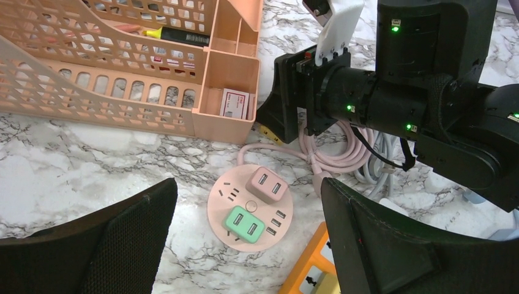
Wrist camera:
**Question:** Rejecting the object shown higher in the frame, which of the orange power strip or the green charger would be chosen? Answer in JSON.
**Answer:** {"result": "the orange power strip"}

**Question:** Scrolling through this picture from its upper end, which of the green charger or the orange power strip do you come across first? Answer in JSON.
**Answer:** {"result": "the green charger"}

